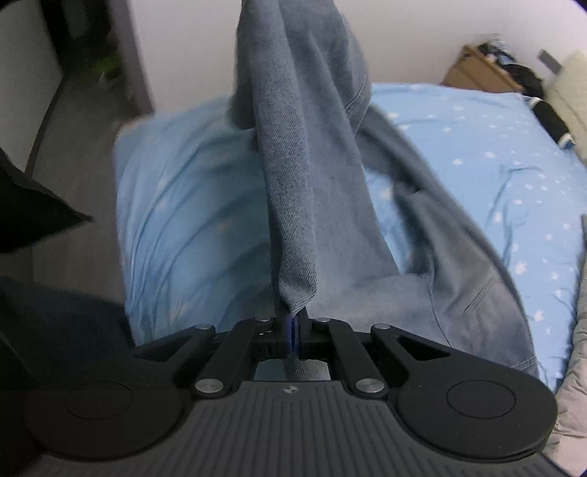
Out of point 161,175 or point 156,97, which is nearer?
point 161,175

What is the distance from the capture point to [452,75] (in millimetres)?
1099

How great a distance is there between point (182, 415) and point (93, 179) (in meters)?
1.435

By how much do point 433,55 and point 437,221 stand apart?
3.940ft

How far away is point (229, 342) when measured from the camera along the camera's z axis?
3.15 inches

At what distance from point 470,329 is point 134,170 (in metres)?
0.592

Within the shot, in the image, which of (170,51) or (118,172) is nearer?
(118,172)

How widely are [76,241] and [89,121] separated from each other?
819 mm

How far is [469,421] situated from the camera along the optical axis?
38 millimetres

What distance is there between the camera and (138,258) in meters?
0.349

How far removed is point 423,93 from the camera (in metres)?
0.598

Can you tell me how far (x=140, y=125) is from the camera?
0.467 metres

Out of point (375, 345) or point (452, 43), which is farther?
point (452, 43)

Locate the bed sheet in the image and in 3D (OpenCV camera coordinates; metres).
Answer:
[477,146], at (0.473, -0.243, 0.545)

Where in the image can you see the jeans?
(316, 190)

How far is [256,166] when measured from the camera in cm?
41.8

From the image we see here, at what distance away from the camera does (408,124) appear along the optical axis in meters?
0.530

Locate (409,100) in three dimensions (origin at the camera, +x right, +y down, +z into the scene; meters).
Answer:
(0.298, -0.358, 0.573)

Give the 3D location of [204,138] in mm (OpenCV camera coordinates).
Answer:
(-153, -182, 440)
